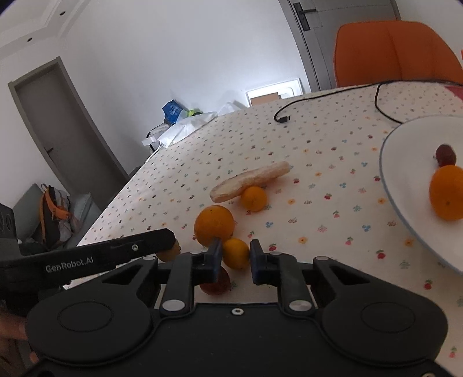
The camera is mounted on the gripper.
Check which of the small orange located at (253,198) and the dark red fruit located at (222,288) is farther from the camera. small orange
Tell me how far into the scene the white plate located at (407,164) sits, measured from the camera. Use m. 0.147
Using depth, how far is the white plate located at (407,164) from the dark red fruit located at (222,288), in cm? 19.0
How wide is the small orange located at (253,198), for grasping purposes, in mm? 25
